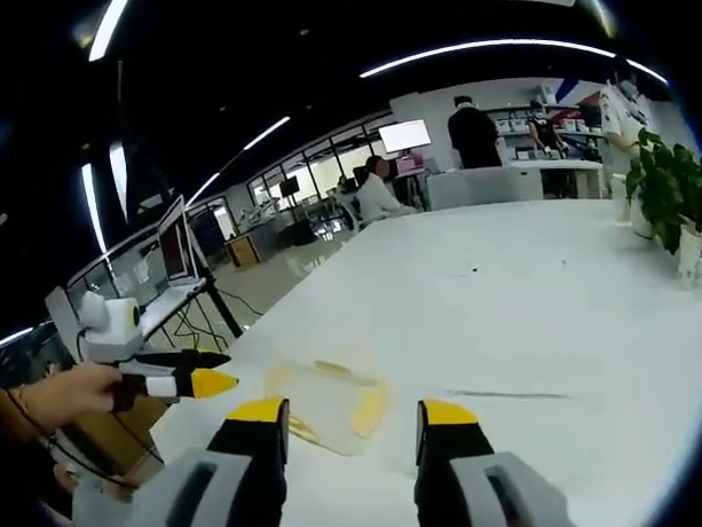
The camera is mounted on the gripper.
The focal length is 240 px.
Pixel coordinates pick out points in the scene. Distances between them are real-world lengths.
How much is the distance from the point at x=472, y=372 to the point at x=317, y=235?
4305 mm
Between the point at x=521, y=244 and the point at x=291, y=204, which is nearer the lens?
the point at x=521, y=244
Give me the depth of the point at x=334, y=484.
160 mm
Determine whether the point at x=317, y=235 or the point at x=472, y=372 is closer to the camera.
the point at x=472, y=372
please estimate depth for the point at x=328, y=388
295 mm
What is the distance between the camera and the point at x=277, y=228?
4567 mm
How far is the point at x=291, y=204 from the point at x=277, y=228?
545 mm
